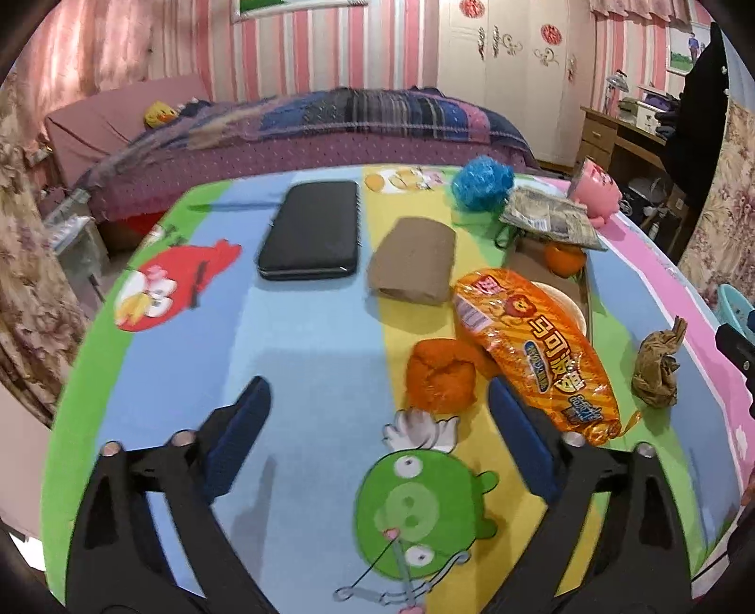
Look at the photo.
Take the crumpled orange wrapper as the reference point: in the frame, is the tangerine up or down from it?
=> up
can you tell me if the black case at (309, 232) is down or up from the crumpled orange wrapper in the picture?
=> up
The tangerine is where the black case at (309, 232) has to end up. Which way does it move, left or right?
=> right
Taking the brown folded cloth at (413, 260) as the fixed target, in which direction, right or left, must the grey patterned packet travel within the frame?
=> left
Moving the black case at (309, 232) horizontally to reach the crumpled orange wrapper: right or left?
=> right
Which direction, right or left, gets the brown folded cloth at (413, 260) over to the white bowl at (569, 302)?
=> right
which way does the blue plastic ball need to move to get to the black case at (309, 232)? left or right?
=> left
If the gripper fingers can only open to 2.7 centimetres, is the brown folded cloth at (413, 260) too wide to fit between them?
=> yep
